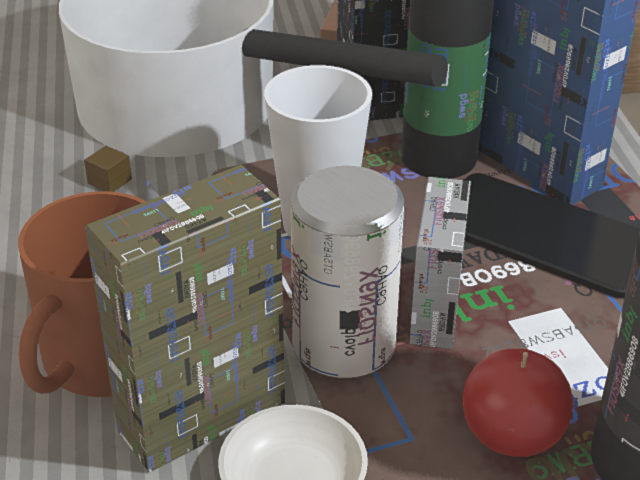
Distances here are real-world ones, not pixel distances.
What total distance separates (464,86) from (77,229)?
0.300m

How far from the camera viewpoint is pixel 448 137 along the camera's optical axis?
856mm

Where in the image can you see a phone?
[550, 234]

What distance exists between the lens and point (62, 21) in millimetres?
879

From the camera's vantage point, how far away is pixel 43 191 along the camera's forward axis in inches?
34.13

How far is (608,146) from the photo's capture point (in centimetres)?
84.5

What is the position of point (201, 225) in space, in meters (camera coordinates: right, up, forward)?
(-0.060, 0.007, 0.580)

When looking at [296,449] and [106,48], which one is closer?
[296,449]

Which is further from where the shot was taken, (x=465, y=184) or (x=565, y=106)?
(x=565, y=106)

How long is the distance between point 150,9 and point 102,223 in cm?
45.9

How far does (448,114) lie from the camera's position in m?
0.843

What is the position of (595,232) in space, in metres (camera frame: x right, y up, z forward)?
(0.197, 0.005, 0.816)

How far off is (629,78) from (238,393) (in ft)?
6.229

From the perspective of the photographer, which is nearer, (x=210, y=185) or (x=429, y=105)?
(x=210, y=185)

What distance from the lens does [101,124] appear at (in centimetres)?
90.4

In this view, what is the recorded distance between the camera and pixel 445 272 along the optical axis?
0.695 meters

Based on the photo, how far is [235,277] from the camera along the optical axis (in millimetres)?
610

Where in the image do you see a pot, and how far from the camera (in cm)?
(198, 80), 86.3 cm

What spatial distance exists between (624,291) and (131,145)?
39.4 centimetres
